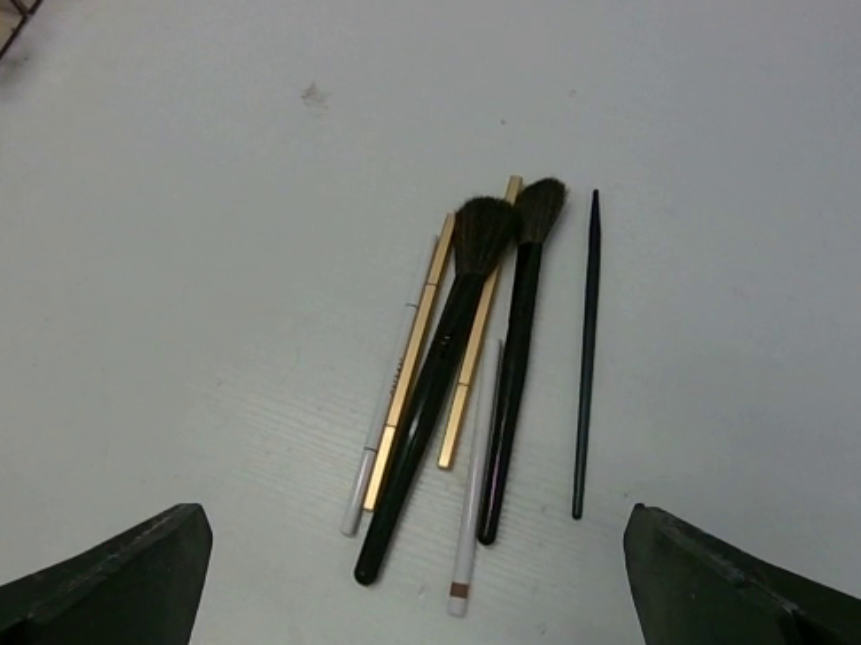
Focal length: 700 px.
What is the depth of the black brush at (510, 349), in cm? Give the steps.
True size ≈ 14.1 cm
Endpoints: (485, 472), (545, 180)
Apparent size = sqrt((545 - 485)^2 + (472 - 180)^2) = 298 px
Depth = focal length * true size / apparent size = 700 * 14.1 / 298 = 33.1 cm
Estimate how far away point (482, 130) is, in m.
0.361
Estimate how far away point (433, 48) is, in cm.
38.0
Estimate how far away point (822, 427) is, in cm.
29.7
